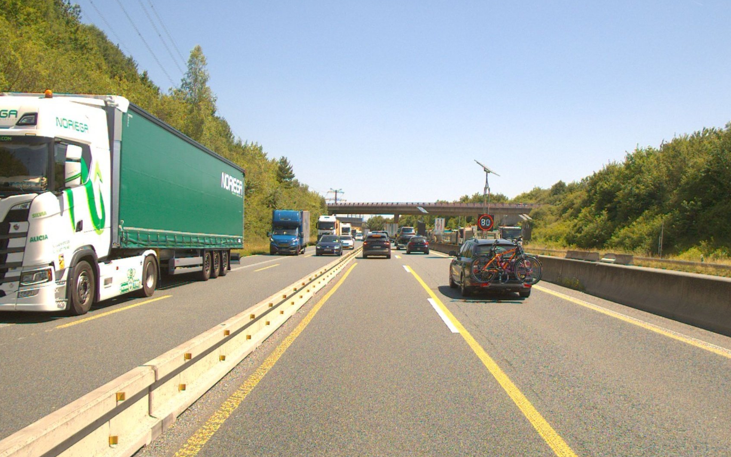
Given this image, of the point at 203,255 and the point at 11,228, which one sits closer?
the point at 11,228

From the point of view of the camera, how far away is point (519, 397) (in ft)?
21.9

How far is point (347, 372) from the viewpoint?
7.77m

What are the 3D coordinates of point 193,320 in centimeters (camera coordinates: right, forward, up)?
(-300, 1217, -152)

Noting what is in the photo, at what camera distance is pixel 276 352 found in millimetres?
9065

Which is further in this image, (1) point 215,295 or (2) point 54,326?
(1) point 215,295

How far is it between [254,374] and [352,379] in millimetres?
1081

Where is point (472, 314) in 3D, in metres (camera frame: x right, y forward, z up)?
(2.12, 13.69, -1.62)

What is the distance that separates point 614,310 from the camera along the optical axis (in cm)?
1470

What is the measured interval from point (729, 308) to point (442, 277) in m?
13.7

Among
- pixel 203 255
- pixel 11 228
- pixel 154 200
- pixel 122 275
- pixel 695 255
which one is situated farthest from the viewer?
pixel 695 255

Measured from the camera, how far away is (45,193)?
12503mm

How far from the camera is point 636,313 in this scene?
46.5 ft

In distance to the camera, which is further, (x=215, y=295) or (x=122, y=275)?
(x=215, y=295)

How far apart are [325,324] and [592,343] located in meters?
4.45

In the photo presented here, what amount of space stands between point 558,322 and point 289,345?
5348 millimetres

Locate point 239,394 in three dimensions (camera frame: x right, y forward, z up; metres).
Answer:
(-1.21, 6.71, -1.52)

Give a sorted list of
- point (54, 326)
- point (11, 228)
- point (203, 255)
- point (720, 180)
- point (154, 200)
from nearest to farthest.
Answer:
point (54, 326) < point (11, 228) < point (154, 200) < point (203, 255) < point (720, 180)

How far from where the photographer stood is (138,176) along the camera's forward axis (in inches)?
614

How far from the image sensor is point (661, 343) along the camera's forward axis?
1017 cm

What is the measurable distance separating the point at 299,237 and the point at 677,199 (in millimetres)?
43833

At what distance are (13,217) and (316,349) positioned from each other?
6350 mm

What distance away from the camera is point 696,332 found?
11.3 metres
